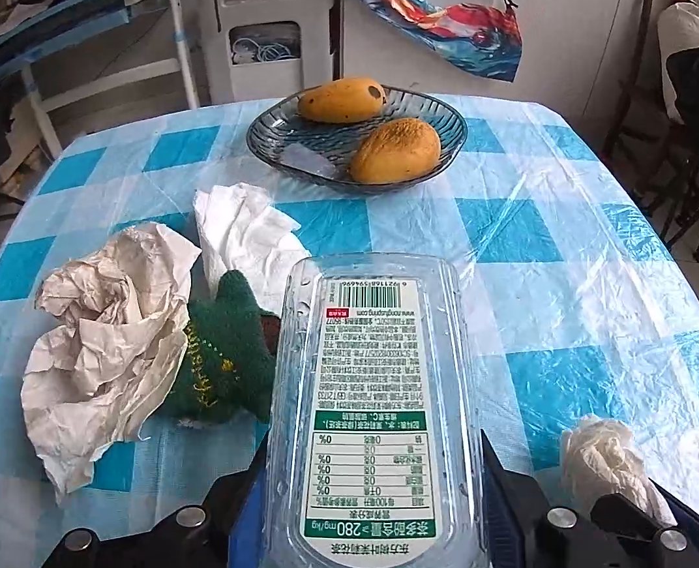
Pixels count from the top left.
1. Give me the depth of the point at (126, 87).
It's about 1145 mm away.
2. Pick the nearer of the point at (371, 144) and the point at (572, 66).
The nearer one is the point at (371, 144).
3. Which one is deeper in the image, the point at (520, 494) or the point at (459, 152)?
The point at (459, 152), by depth.
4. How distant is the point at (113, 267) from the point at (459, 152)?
The distance is about 237 mm.
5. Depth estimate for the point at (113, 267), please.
Looks like 142 mm.
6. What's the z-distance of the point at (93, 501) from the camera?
Depth: 125 mm.
